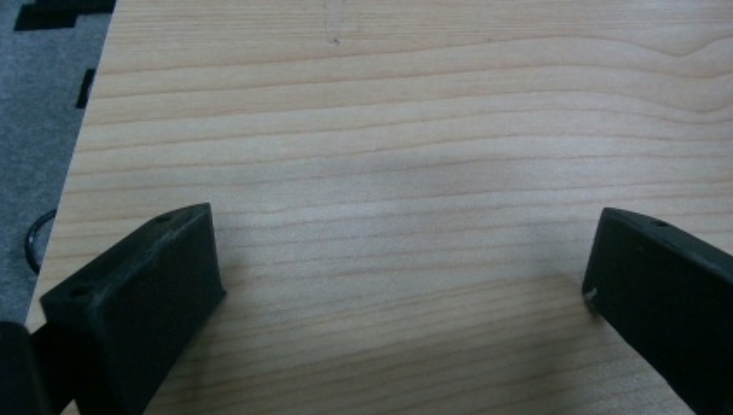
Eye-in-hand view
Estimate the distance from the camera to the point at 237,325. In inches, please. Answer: I'd estimate 4.7 in.
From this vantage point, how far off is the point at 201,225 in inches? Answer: Its depth is about 3.3 in.
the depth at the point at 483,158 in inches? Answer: 5.8 in or so.
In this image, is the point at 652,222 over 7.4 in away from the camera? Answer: No.
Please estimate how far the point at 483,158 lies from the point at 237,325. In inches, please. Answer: It comes to 4.2 in.
